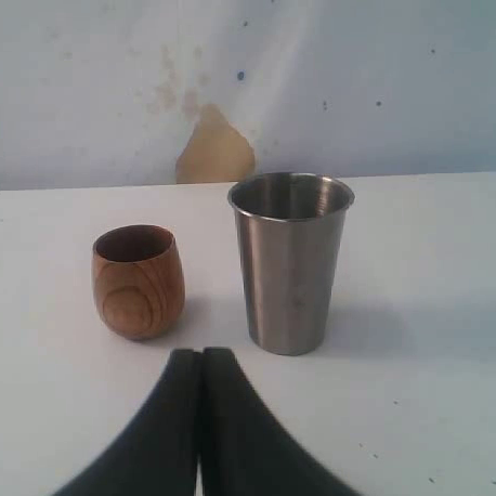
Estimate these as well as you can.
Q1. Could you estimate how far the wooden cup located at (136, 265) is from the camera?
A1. 0.378 meters

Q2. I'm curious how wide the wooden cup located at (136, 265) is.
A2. 0.068 meters

